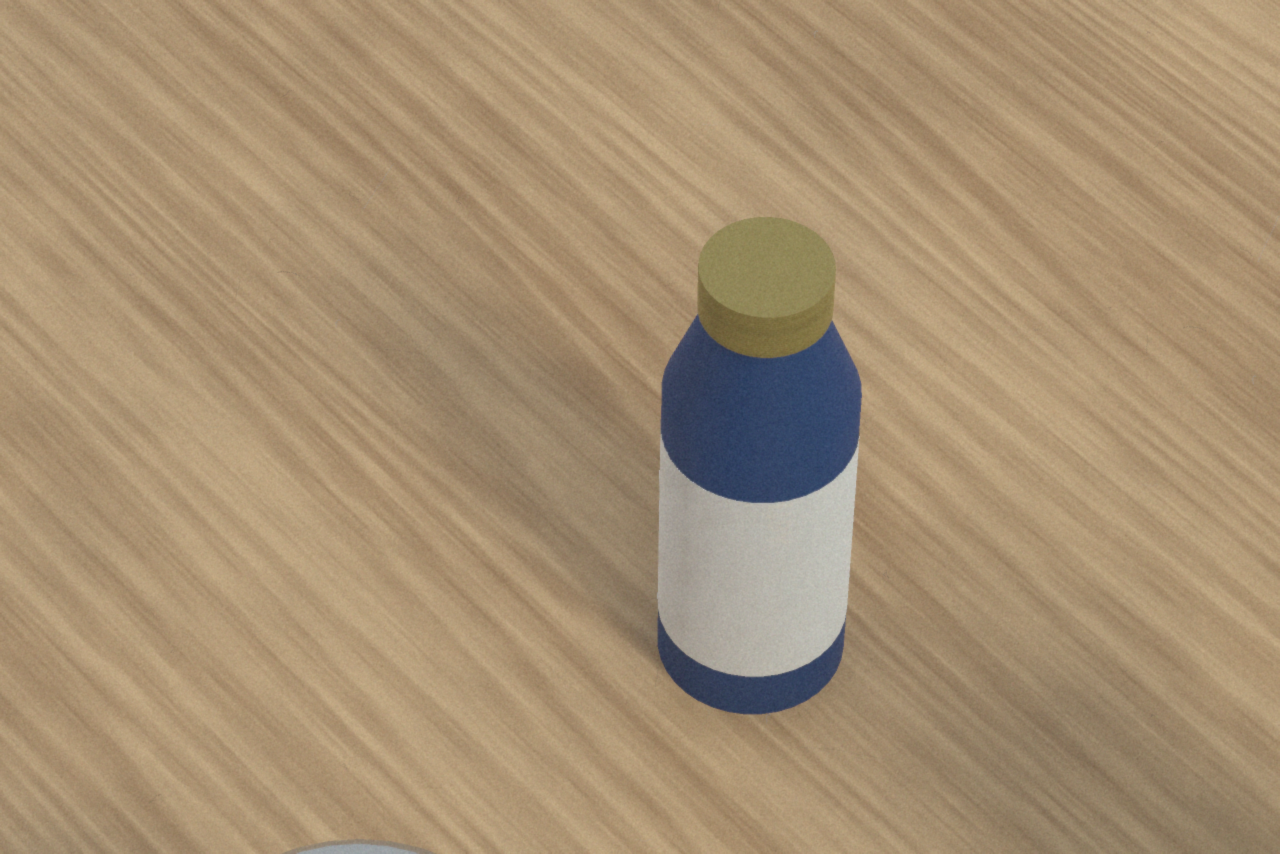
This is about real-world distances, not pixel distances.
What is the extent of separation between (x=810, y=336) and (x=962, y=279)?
185 millimetres

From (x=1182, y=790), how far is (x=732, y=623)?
11.4cm

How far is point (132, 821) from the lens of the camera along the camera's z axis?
960 millimetres

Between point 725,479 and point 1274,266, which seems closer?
point 725,479

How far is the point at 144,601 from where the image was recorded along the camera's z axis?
1003mm

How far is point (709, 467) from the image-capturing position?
0.918 metres

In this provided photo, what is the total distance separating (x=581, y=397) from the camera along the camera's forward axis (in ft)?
3.435

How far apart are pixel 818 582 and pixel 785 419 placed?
0.193 feet

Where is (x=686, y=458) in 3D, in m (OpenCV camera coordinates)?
(0.010, 0.007, 0.922)

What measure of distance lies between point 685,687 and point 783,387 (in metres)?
0.109

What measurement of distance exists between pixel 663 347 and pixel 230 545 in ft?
0.412

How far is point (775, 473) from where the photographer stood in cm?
91.5

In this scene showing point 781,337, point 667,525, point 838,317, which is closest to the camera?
point 781,337

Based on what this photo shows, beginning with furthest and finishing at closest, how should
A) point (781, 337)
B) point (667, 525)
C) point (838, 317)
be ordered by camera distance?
point (838, 317), point (667, 525), point (781, 337)

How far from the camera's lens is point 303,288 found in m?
1.071

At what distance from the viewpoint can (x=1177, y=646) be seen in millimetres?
996

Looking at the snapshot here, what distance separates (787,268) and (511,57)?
0.250m

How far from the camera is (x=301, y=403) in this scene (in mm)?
1045

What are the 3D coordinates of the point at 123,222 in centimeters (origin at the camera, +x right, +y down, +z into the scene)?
(-13.6, -5.4, 108.6)

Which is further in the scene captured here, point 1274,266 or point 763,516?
point 1274,266

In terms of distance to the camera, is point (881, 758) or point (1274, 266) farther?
point (1274, 266)

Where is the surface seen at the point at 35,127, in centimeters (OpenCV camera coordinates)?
(-16.3, -8.1, 110.9)

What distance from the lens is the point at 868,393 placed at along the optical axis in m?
1.049
